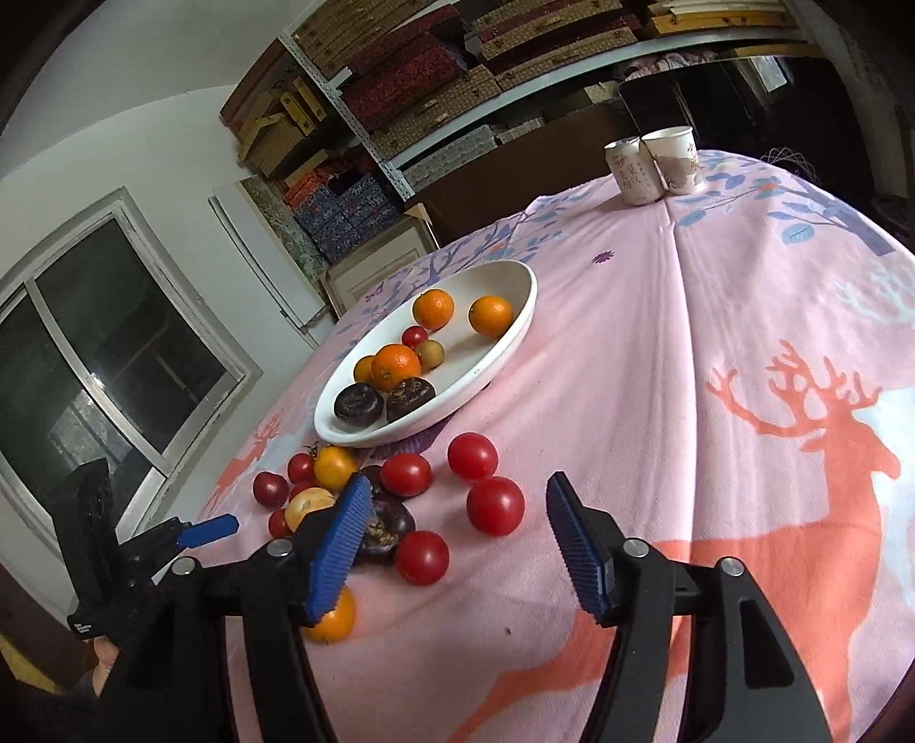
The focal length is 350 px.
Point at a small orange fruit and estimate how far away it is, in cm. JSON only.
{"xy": [490, 315], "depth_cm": 29.3}
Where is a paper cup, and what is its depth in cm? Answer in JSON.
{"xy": [672, 146], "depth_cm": 29.4}
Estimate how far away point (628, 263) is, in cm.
29.2
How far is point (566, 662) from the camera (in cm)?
10.0
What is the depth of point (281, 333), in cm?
146.0
